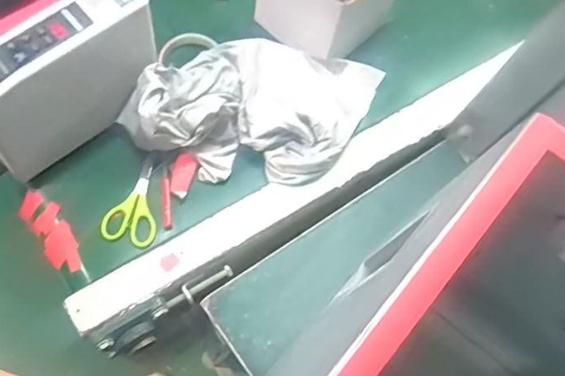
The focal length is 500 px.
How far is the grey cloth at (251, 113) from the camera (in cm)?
58.7
